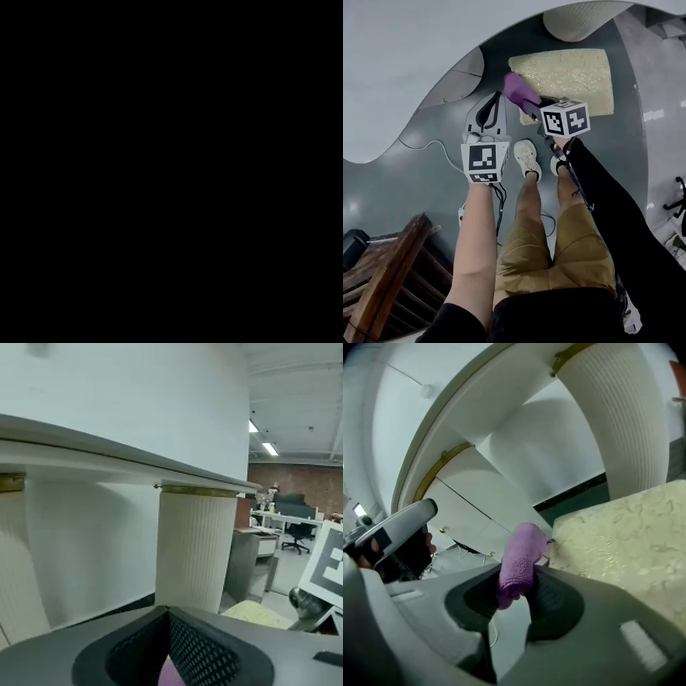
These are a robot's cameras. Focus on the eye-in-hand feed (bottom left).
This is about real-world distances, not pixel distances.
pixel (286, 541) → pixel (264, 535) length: 3108 mm
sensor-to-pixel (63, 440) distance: 109 mm
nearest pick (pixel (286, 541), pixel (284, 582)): pixel (284, 582)
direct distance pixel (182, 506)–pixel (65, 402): 586 mm
